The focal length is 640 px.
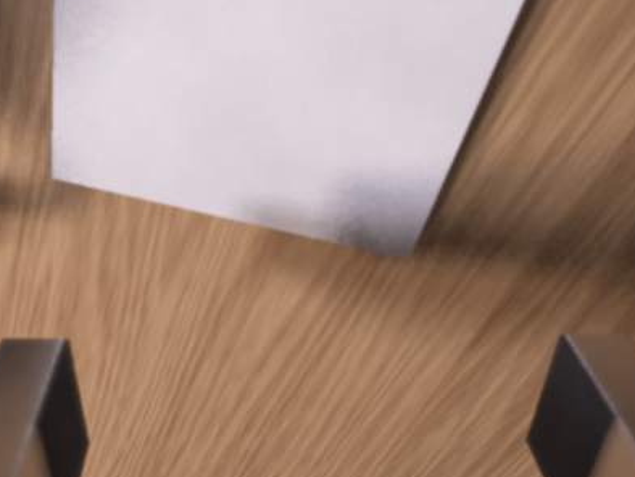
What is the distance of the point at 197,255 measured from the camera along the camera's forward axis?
0.505 feet

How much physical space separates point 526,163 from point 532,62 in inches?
0.87

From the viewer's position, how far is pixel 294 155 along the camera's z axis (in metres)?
0.127

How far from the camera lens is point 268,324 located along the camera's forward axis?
16.7 centimetres

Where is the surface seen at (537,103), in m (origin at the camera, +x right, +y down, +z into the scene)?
(0.042, -0.026, 0.128)

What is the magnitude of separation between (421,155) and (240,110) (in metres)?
0.036

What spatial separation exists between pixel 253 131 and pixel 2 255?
0.079 metres

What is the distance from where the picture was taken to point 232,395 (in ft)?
0.607

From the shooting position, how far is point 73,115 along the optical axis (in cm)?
12.3

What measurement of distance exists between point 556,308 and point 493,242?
2.6cm

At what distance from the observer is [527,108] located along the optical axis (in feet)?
0.422

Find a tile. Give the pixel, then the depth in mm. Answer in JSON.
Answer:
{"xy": [289, 8], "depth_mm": 109}

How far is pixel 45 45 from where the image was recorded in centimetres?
12.2

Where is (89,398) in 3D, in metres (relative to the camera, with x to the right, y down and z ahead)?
(-0.069, 0.048, 0.189)

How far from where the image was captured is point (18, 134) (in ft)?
0.442
